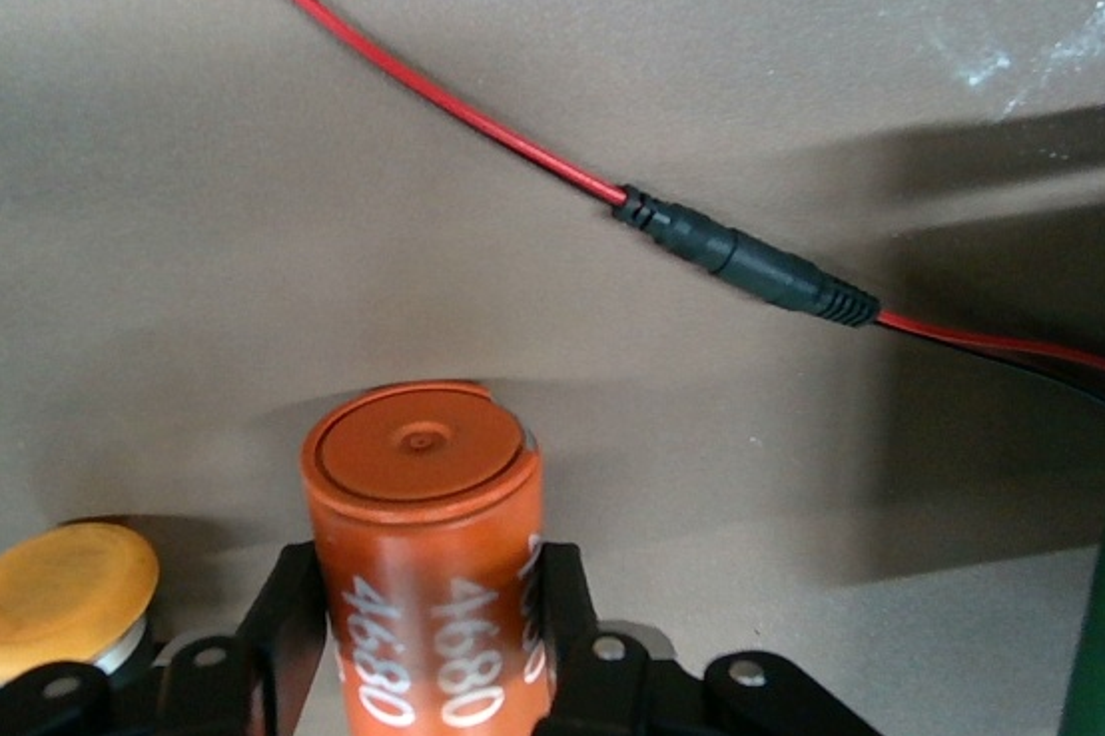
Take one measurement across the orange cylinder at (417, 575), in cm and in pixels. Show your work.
True span ~ 3.7 cm
Edge pixels: (325, 580), (533, 569)
Apparent span = sqrt((533 - 325)**2 + (580 - 569)**2) = 208 px
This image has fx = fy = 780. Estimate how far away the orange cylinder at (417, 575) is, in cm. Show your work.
Depth = focal length * true span / apparent span = 780 * 3.7 / 208 = 13.9 cm
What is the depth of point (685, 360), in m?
0.168
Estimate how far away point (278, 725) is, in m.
0.123
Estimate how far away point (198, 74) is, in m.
0.139
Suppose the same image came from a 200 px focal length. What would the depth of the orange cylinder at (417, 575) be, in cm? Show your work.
Depth = focal length * true span / apparent span = 200 * 3.7 / 208 = 3.6 cm
